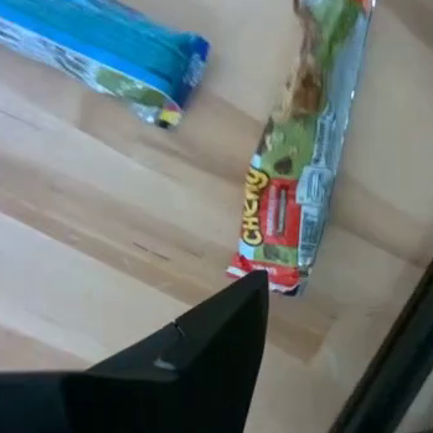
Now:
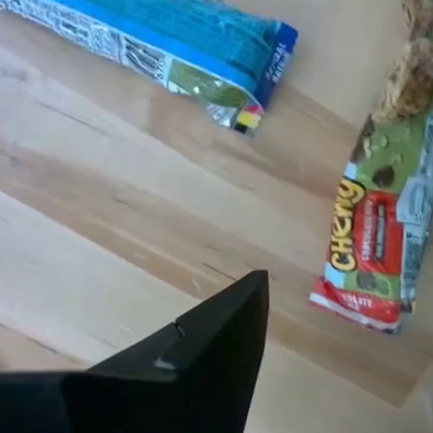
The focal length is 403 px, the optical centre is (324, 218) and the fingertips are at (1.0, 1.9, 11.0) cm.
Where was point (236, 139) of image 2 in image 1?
[159, 134]
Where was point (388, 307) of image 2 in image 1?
[290, 273]
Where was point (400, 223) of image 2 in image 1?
[298, 204]
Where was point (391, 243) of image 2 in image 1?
[290, 221]
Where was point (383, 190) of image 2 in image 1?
[284, 177]
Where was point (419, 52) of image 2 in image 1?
[307, 65]
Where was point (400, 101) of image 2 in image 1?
[293, 104]
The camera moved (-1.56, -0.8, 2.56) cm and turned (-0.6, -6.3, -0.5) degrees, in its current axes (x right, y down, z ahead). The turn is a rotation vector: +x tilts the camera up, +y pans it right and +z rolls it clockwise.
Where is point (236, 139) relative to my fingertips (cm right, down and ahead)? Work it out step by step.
Match in image 1: (159, 134)
Lens distortion: small
Corrected for the turn = (159, 134) rotated by (0.6, 6.3, 0.5) degrees = (209, 132)
Shift in x = 209 - 236 = -27 px
Pixels from centre = 209 - 324 = -115 px
Depth = (focal length * move right - pixels from centre * move ahead) / shift = (403 * (-1.56) - (-115) * 2.56) / (-27) = (-628.68 - (-294.4)) / (-27) = -334.28 / (-27) = 12.4 cm
Right of the camera = (x - centre x) * depth / focal length = (236 - 324) * 12.4 / 403 = -2.7 cm
Down from the camera = (y - centre y) * depth / focal length = (139 - 218) * 12.4 / 403 = -2.4 cm
From the fingertips = (right, down, depth) - fingertips = (-2.7, -2.4, 12.4) - (1.0, 1.9, 11.0) = (-3.7, -4.3, 1.4) cm
Between the fingers? no
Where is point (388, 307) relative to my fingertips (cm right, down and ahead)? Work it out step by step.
Match in image 1: (290, 273)
Lens distortion: small
Corrected for the turn = (290, 273) rotated by (0.6, 6.3, 0.5) degrees = (334, 268)
Shift in x = 334 - 388 = -54 px
Pixels from centre = 334 - 324 = 10 px
Depth = (focal length * move right - pixels from centre * move ahead) / shift = (403 * (-1.56) - 10 * 2.56) / (-54) = (-628.68 - 25.6) / (-54) = -654.28 / (-54) = 12.1 cm
Right of the camera = (x - centre x) * depth / focal length = (388 - 324) * 12.1 / 403 = 1.9 cm
Down from the camera = (y - centre y) * depth / focal length = (307 - 218) * 12.1 / 403 = 2.7 cm
From the fingertips = (right, down, depth) - fingertips = (1.9, 2.7, 12.1) - (1.0, 1.9, 11.0) = (0.9, 0.8, 1.1) cm
Between the fingers? maybe
